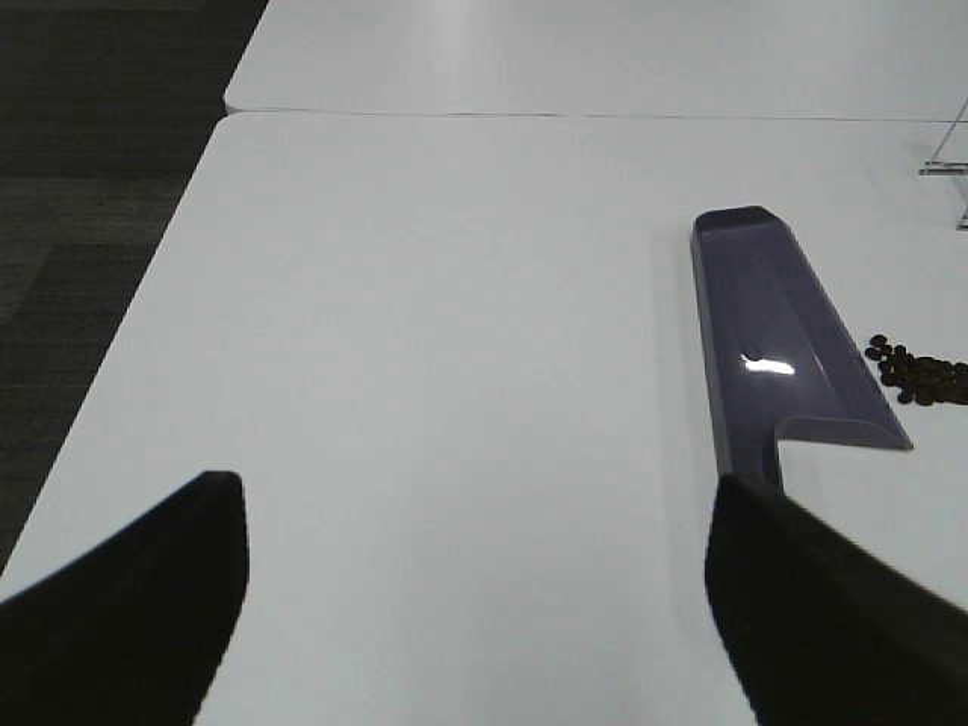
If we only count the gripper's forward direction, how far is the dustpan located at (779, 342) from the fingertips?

~0.322 m

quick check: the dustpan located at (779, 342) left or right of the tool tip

Right

